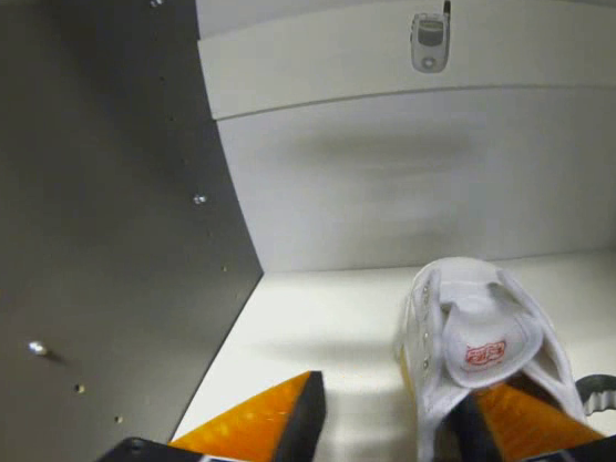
Query: Estimate the camera's range to the pale crosspiece seen at (556, 49).
Result: The z-distance from the camera to the pale crosspiece seen at (556, 49) is 16.2 cm.
Query: What's the range from the camera to the back panel seen at (435, 187)?
Result: The depth of the back panel seen at (435, 187) is 24.1 cm.
Query: What's the z-distance of the small grey fitting seen at (430, 41) from the camera?
Result: From the viewpoint of this photo, the small grey fitting seen at (430, 41) is 18.6 cm away.
Query: What depth would a depth sensor at the camera report for the bare cabinet floor seen at (326, 332)?
Result: Relative to the camera, the bare cabinet floor seen at (326, 332) sits at a depth of 24.3 cm.
Query: Estimate how far from the lens point (254, 427) is.
Result: Point (254, 427) lies at roughly 10.8 cm from the camera.
Query: Quick one: point (198, 85) nearer the lens than point (424, 55)? True or false?
Result: False.
